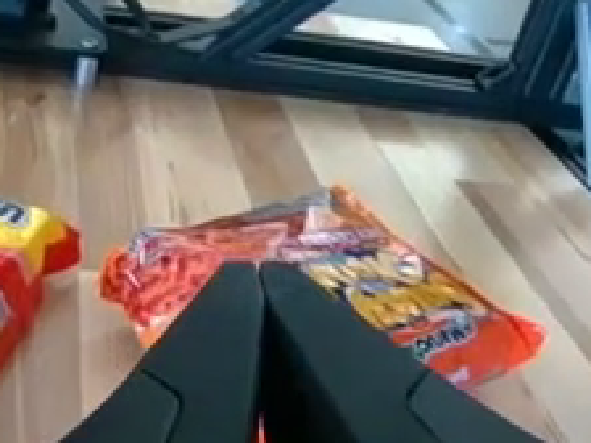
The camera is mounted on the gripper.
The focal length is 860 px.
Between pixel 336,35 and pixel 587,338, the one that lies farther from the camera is pixel 336,35.
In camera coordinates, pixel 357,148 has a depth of 21 in.
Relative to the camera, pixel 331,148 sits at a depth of 20 in.
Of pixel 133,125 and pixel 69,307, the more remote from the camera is pixel 133,125.
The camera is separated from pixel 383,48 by 24 in.
